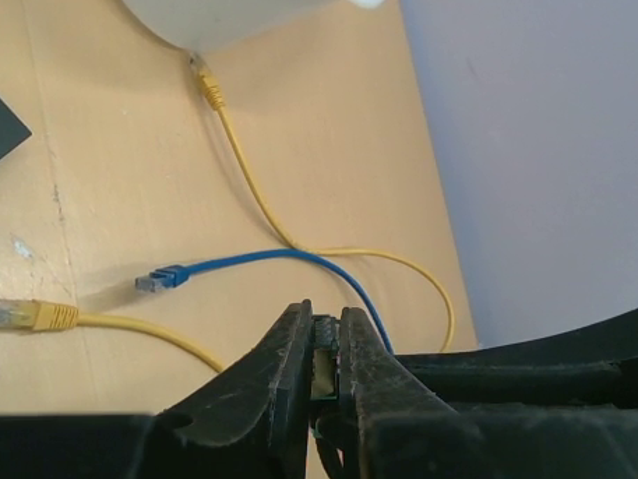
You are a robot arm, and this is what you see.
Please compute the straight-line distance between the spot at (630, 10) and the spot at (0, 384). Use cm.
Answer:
around 77.2 centimeters
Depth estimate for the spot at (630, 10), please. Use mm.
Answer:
around 674 millimeters
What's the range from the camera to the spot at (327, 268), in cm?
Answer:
around 49.1 centimeters
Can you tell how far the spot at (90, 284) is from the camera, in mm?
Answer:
around 299 millimeters
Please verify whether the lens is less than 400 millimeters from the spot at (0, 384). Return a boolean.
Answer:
true
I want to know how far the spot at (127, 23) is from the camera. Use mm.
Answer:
around 364 millimeters
